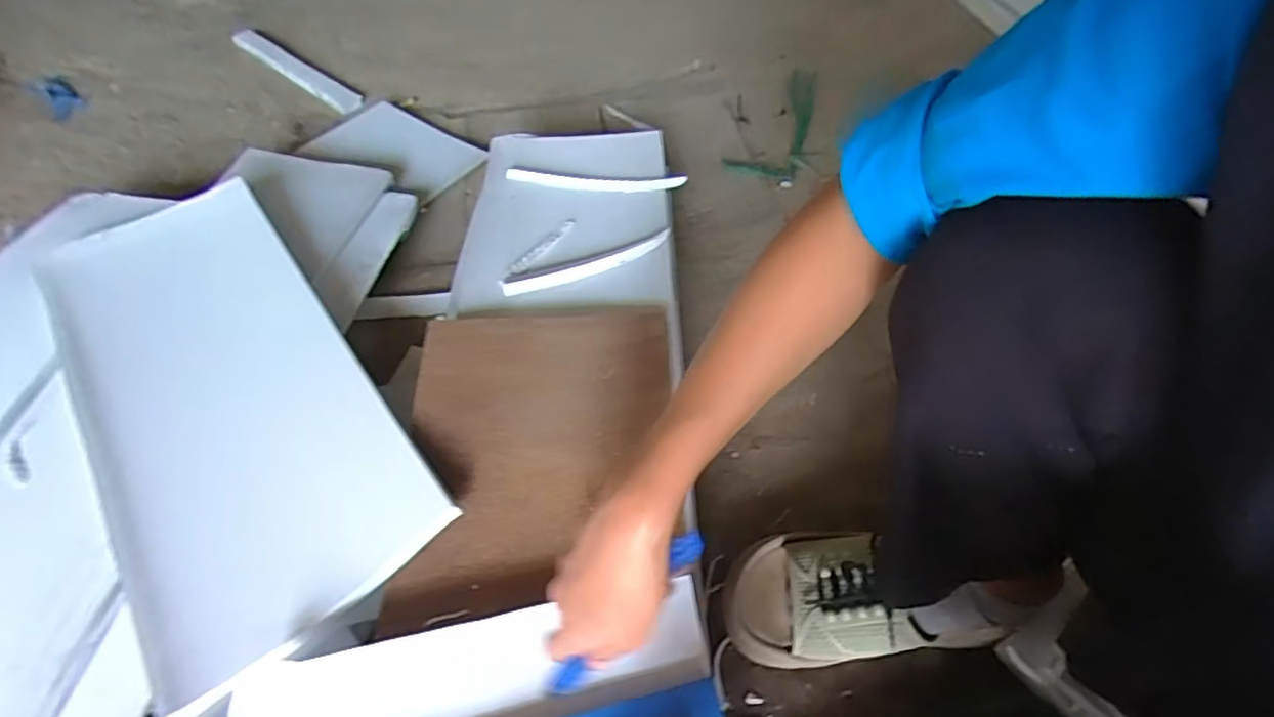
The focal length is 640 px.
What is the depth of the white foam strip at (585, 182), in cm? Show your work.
Edges: (504, 177), (682, 185)
Physical span ≈ 20.8 cm
Apparent span = √((682 - 504)² + (185 - 177)²) = 178 px
Distance = focal length × physical span / apparent span = 640 × 20.8 / 178 = 74.8 cm
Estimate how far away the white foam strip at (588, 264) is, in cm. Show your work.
Edges: (501, 289), (667, 239)
Physical span ≈ 18.1 cm
Apparent span = √((667 - 501)² + (289 - 239)²) = 173 px
Distance = focal length × physical span / apparent span = 640 × 18.1 / 173 = 67.0 cm
